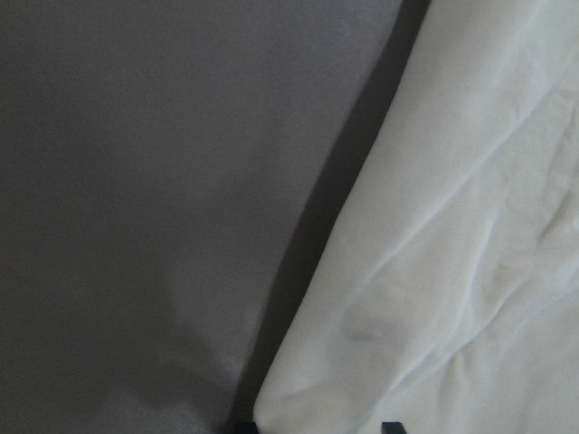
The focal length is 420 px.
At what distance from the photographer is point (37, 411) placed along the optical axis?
124 mm

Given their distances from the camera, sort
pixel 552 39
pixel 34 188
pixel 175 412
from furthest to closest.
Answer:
1. pixel 552 39
2. pixel 175 412
3. pixel 34 188

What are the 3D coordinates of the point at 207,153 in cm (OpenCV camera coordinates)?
(-2.6, -2.1, 13.1)

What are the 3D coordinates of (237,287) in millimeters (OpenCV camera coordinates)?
(-18, 23, 142)

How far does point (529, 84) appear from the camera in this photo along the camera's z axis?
0.538 feet

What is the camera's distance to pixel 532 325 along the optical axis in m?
0.195

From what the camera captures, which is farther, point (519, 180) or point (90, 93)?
point (519, 180)

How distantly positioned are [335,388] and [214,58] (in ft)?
0.385

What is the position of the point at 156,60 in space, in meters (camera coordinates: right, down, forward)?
(-0.039, -0.046, 0.121)

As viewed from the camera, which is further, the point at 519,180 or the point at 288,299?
the point at 519,180

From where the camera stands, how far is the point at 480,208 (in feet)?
0.546

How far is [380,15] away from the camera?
0.147 m

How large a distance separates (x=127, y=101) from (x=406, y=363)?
13.0 centimetres

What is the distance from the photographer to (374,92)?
0.495ft

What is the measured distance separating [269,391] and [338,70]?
11.3cm

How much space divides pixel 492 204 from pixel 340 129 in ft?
0.237

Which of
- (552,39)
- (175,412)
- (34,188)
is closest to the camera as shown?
(34,188)

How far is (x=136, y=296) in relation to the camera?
0.130 metres

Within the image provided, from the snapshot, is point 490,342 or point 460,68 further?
point 490,342

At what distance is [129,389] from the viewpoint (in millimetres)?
134

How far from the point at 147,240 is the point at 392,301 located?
0.087 metres

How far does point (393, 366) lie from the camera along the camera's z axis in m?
0.154

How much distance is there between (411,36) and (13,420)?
18.0 centimetres
